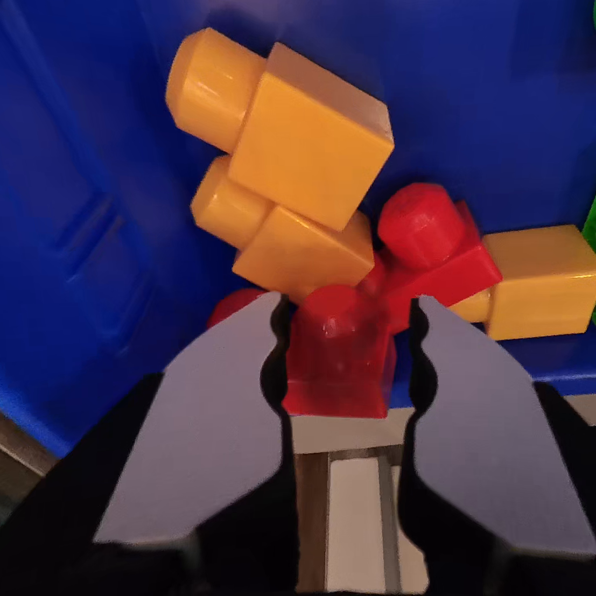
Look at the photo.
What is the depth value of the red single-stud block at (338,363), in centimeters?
13.5 cm.
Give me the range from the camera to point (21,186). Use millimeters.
94 mm.
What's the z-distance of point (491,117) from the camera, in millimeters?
141 mm.
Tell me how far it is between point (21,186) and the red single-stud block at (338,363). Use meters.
0.088 m.
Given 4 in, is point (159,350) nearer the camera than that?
No.
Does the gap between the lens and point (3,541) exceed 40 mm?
Yes.
